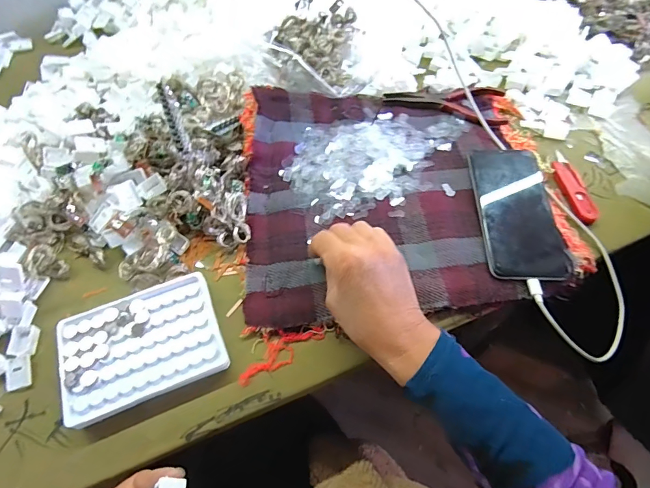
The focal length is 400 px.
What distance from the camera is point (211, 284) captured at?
0.396 m

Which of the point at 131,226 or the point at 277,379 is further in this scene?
the point at 131,226

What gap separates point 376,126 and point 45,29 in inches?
20.72

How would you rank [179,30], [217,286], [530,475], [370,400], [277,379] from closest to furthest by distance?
[530,475], [277,379], [217,286], [179,30], [370,400]

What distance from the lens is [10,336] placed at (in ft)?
1.160

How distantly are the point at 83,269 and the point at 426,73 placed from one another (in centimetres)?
49.4

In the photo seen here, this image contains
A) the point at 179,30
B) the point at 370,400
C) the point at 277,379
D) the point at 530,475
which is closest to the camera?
the point at 530,475

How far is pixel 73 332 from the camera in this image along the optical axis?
344 mm

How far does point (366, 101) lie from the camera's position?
508 millimetres

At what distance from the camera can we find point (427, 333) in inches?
12.16

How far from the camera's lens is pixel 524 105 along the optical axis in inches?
20.47

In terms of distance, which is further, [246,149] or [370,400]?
[370,400]

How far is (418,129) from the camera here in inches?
18.92

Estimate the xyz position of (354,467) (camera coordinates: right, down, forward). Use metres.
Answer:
(0.030, 0.228, 0.405)

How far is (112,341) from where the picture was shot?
34.1cm

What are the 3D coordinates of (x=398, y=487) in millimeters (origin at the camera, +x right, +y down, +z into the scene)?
(75, 246, 401)

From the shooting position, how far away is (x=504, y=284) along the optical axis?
375 mm

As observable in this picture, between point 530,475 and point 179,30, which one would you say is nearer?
point 530,475

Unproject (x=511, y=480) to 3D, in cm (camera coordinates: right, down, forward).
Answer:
(13.2, 16.7, 28.1)

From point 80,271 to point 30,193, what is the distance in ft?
0.341

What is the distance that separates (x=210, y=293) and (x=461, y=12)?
1.833 ft

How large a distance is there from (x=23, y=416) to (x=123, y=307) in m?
0.114

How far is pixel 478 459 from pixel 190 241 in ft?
1.066
